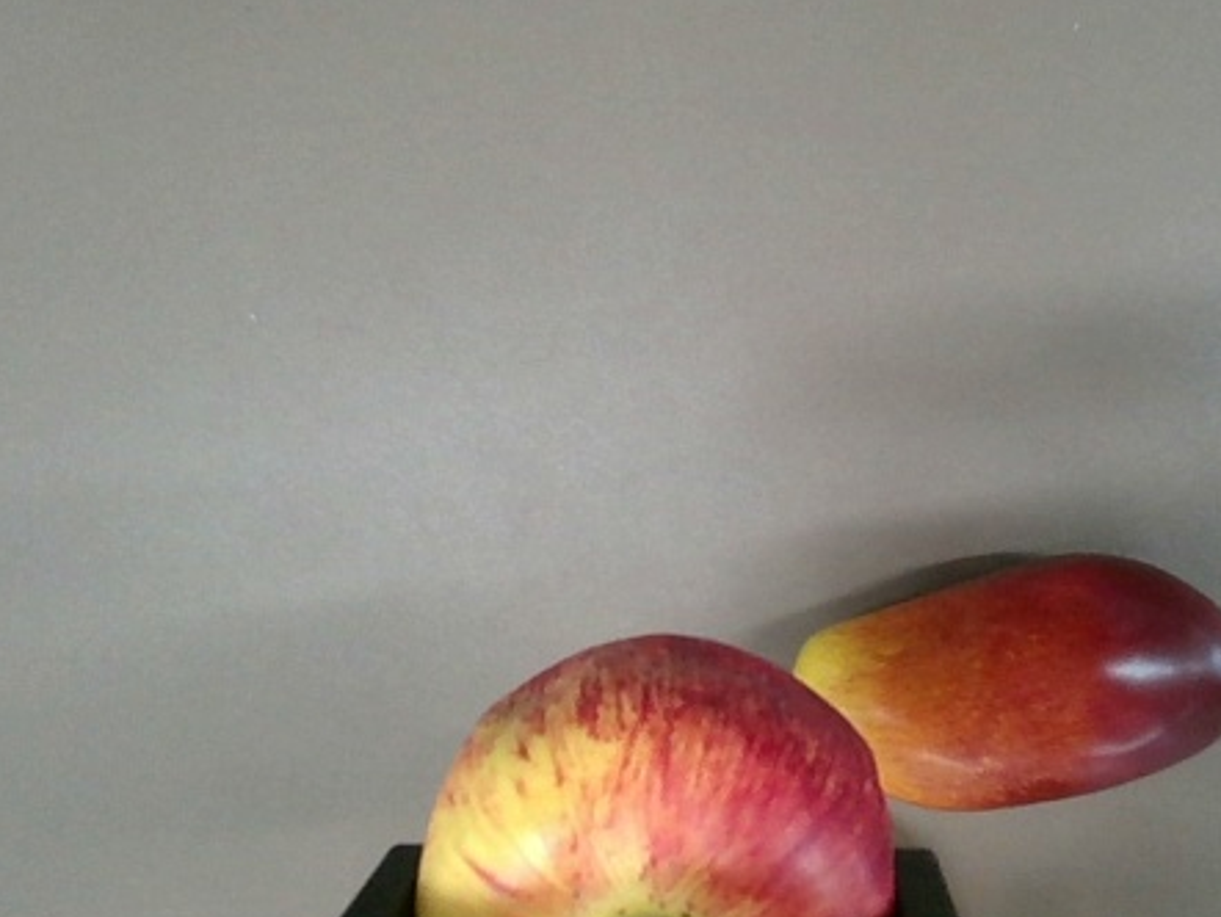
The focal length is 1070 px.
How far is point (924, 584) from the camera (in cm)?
33.2
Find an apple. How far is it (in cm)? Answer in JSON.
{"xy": [658, 865], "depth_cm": 12.7}
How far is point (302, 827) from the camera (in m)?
0.359
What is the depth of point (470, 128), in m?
0.330
